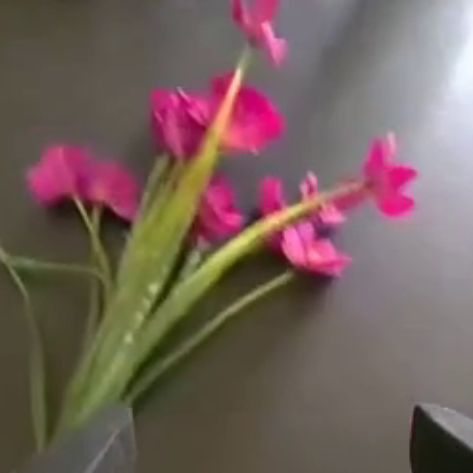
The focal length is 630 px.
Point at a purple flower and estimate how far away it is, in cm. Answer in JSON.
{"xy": [385, 175], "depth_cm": 30.1}
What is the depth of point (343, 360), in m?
0.260
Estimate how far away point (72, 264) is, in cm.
27.5
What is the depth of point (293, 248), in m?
0.273
